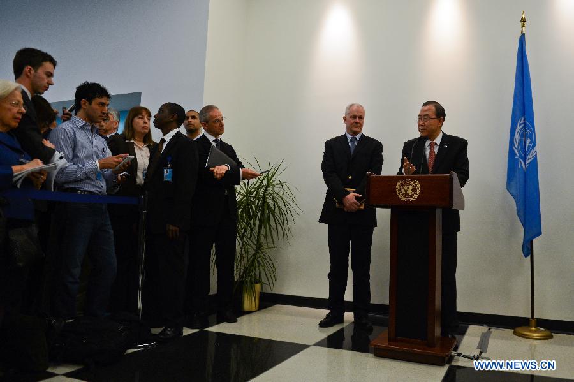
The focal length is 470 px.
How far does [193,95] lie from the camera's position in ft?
14.4

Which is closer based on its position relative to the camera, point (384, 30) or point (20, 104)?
point (20, 104)

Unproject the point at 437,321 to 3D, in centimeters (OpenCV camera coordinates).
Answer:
(88, 76, 273)

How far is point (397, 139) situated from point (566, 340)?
6.82 ft

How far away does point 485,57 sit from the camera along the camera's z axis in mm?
4074

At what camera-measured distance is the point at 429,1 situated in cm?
433

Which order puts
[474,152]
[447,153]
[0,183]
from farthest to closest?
[474,152] → [447,153] → [0,183]

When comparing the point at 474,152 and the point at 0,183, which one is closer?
the point at 0,183

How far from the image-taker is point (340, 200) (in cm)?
359

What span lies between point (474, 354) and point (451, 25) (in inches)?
113

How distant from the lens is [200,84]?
172 inches

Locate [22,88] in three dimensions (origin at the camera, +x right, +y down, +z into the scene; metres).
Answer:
(-1.43, -0.55, 2.52)

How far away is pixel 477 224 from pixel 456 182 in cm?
145

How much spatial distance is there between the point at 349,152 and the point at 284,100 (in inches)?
51.8

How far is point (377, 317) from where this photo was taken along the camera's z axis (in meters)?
4.07

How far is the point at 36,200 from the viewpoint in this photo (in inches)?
104

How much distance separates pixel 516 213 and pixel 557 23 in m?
1.62

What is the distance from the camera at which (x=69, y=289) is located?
2.68m

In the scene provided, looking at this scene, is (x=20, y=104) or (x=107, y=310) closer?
(x=20, y=104)

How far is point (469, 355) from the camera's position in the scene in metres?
2.80

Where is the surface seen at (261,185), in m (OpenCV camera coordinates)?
(-0.23, -0.05, 4.35)

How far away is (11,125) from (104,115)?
2.69ft

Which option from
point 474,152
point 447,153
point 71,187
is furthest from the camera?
point 474,152
